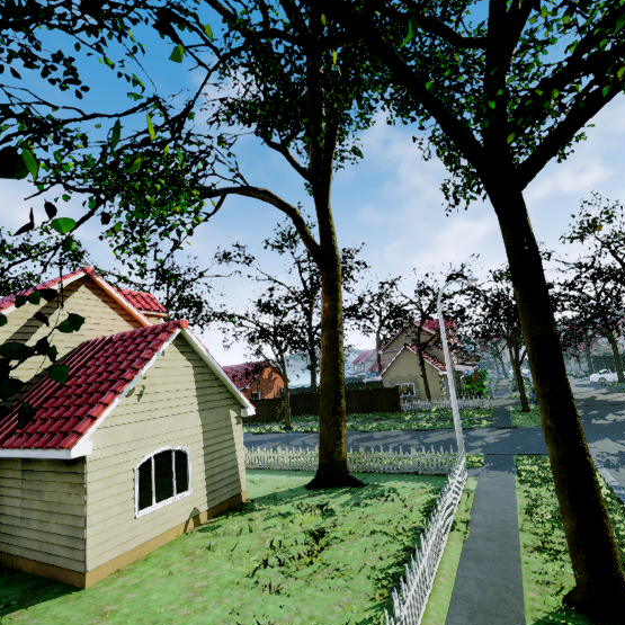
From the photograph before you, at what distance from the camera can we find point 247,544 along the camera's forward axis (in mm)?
9815

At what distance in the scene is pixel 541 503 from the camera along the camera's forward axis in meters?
10.9

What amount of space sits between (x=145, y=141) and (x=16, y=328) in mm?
13107

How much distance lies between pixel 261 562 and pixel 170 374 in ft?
19.7

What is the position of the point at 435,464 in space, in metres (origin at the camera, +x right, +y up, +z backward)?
(5.04, -6.27, -14.67)

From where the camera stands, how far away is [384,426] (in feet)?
91.9

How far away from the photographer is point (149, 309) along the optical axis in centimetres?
1776

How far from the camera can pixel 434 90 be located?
5011 mm

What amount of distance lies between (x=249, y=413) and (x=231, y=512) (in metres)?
3.47

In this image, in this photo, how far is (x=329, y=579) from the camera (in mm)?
7797

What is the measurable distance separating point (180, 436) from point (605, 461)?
16.5 meters

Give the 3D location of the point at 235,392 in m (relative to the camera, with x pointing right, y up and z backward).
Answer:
(-2.94, -3.10, -13.83)

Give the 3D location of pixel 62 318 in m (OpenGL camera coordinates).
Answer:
(-9.48, -0.24, -13.75)

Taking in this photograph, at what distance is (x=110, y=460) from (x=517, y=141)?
15.0 m

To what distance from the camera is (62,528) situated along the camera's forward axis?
29.7ft

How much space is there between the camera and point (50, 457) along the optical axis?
28.8 feet

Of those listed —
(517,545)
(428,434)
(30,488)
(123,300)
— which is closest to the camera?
(517,545)

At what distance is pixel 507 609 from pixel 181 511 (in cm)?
889

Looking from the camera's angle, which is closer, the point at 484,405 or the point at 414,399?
the point at 484,405

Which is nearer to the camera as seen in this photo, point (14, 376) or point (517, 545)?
point (517, 545)

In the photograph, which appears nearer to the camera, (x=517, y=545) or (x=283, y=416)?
(x=517, y=545)

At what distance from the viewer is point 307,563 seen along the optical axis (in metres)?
8.53

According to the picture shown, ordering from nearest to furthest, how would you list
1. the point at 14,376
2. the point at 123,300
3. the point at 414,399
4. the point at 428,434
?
the point at 14,376 → the point at 123,300 → the point at 428,434 → the point at 414,399
